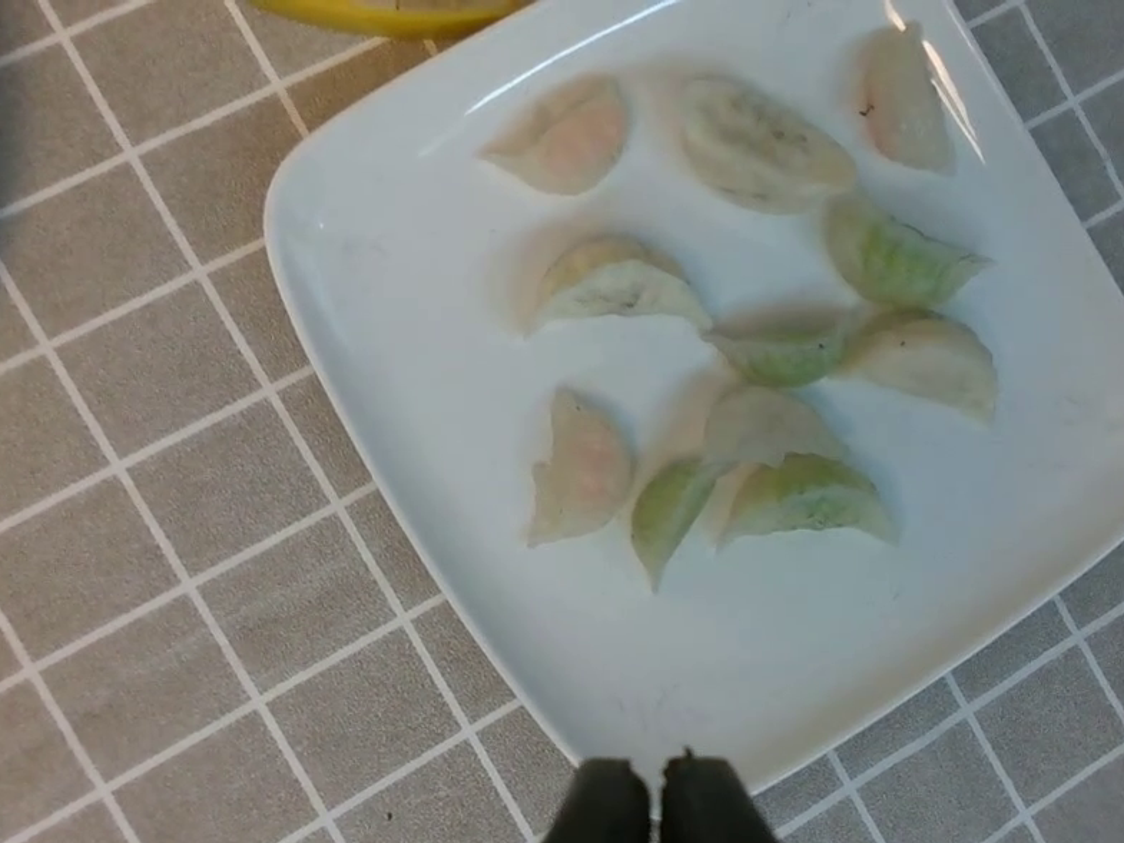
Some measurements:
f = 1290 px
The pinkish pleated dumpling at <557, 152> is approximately 4 centimeters in width.
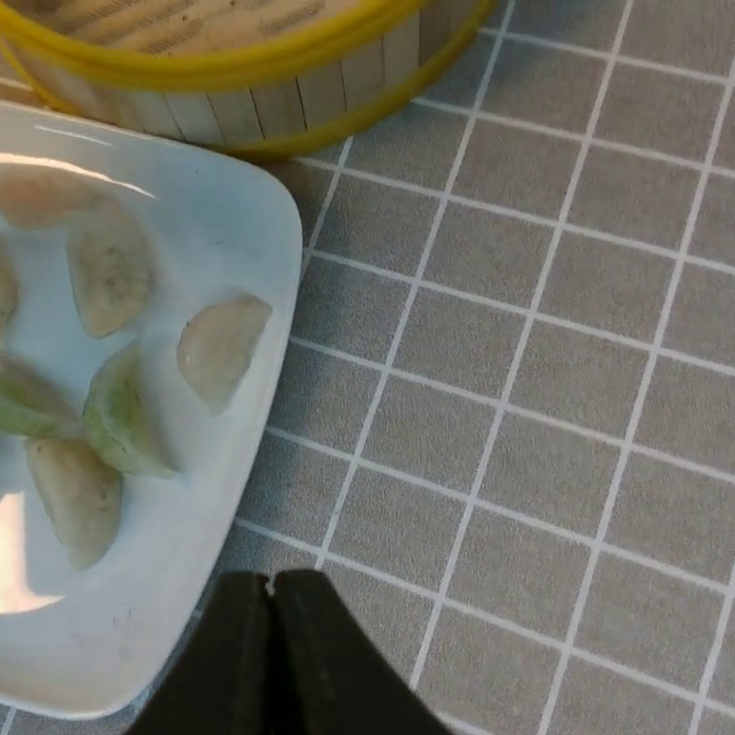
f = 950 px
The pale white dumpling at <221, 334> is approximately 3 centimeters in width.
